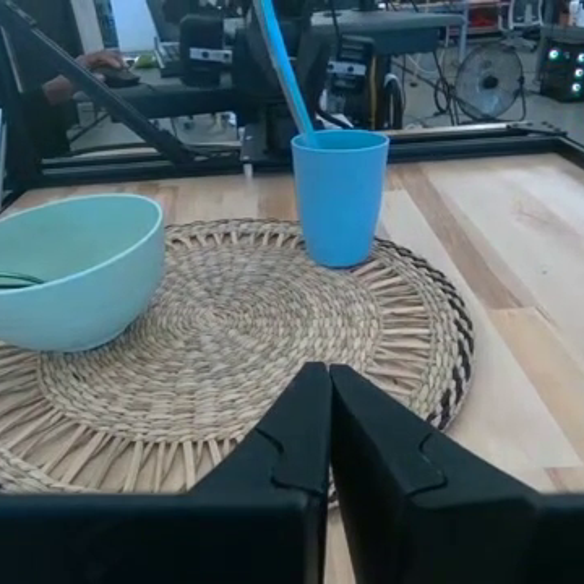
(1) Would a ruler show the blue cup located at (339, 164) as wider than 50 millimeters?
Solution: Yep.
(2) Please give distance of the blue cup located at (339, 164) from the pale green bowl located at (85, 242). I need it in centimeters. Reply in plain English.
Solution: The 3D distance between the blue cup located at (339, 164) and the pale green bowl located at (85, 242) comes to 21.5 centimeters.
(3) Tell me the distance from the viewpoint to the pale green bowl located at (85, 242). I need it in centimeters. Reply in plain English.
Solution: Along the camera's viewing axis, the pale green bowl located at (85, 242) is 43.0 centimeters out.
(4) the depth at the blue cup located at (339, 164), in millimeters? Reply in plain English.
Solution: The camera is separated from the blue cup located at (339, 164) by 403 millimeters.
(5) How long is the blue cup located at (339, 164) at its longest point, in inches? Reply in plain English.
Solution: From one end to the other, the blue cup located at (339, 164) is roughly 4.6 inches.
